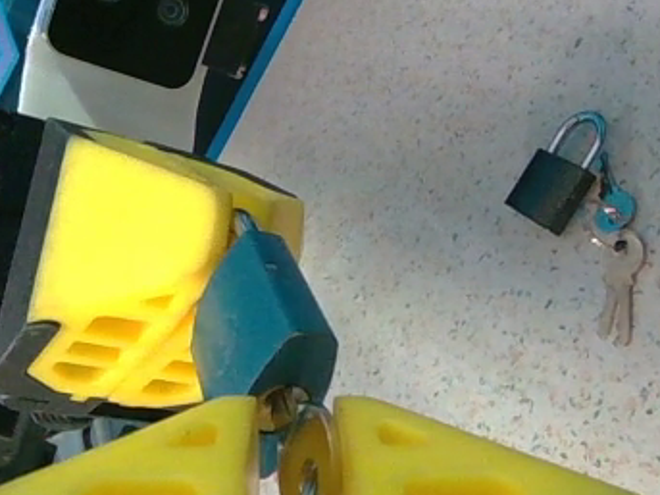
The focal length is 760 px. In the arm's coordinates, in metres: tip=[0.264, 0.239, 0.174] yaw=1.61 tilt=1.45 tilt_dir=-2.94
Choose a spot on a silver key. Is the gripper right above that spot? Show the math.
Silver key: at (624, 251)
Going straight down, the gripper lands at: (296, 434)
Offset right in the picture: about -0.018 m (as if seen from straight overhead; perspective puts the point's pixel right of the landing spot)
Offset up in the picture: about 0.138 m
Picture right, in the arm's axes = (cos(yaw), sin(yaw)) = (cos(1.61), sin(1.61)) = (-0.039, 0.999)
Picture up, in the arm's axes = (-sin(yaw), cos(yaw)) = (-0.999, -0.039)
Move = offset right * picture right + offset up * picture up = -0.018 * (-0.039, 0.999) + 0.138 * (-0.999, -0.039) = (-0.137, -0.023) m
Goal = tip + move = (0.264, 0.239) + (-0.137, -0.023) = (0.127, 0.216) m
Distance to move = sqrt((-0.137)^2 + (-0.023)^2) = 0.139 m
Lined up (within 0.02 m)? 0.139 >= 0.02, so no
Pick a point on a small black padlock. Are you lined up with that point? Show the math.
Small black padlock: at (553, 185)
Going straight down, the gripper lands at: (296, 434)
Offset right in the picture: about -0.027 m (as if seen from straight overhead; perspective puts the point's pixel right of the landing spot)
Offset up in the picture: about 0.175 m
Picture right, in the arm's axes = (cos(yaw), sin(yaw)) = (cos(1.61), sin(1.61)) = (-0.039, 0.999)
Picture up, in the arm's axes = (-sin(yaw), cos(yaw)) = (-0.999, -0.039)
Move = offset right * picture right + offset up * picture up = -0.027 * (-0.039, 0.999) + 0.175 * (-0.999, -0.039) = (-0.174, -0.034) m
Goal = tip + move = (0.264, 0.239) + (-0.174, -0.034) = (0.090, 0.205) m
Distance to move = sqrt((-0.174)^2 + (-0.034)^2) = 0.177 m
Lined up (within 0.02 m)? 0.177 >= 0.02, so no
